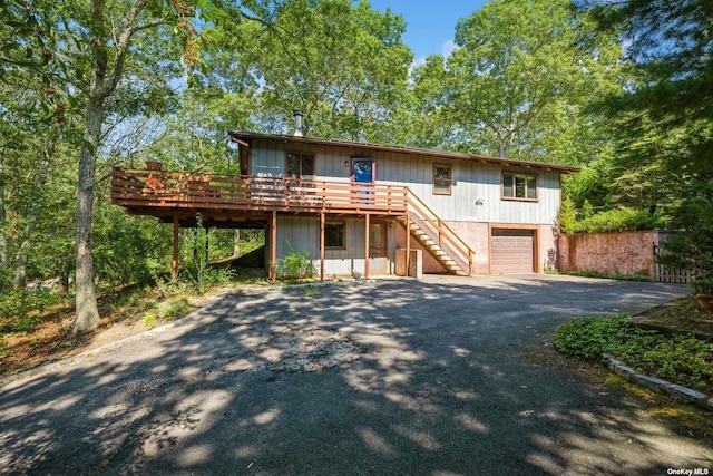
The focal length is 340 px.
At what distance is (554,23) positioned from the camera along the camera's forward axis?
24.1 m

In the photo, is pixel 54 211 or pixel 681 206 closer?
pixel 681 206

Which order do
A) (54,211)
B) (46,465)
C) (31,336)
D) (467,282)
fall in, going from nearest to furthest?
(46,465) → (31,336) → (467,282) → (54,211)

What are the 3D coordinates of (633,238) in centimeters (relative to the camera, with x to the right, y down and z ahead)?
(1123, 0, 1360)

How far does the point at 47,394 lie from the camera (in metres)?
4.39

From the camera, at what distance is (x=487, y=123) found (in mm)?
26953

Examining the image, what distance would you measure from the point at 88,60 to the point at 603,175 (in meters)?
22.4

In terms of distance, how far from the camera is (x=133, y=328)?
696 cm

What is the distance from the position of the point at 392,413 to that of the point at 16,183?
1950 centimetres

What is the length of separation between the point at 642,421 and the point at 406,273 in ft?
36.1

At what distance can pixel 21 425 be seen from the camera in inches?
142

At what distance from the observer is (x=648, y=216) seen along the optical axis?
1338 centimetres

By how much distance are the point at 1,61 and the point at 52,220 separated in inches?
609

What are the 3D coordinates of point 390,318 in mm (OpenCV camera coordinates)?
(711, 1679, 7020)

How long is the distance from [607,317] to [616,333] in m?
1.49

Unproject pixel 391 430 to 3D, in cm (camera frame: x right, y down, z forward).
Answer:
(31, 171, 298)

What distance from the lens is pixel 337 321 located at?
22.4 ft

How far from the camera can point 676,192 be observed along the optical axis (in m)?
14.6

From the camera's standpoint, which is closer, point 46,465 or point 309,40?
point 46,465

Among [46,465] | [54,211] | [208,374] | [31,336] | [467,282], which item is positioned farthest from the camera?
[54,211]

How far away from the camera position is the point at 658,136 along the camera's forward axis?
4.07m

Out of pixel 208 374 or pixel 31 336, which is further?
pixel 31 336

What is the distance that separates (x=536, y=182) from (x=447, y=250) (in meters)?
6.70
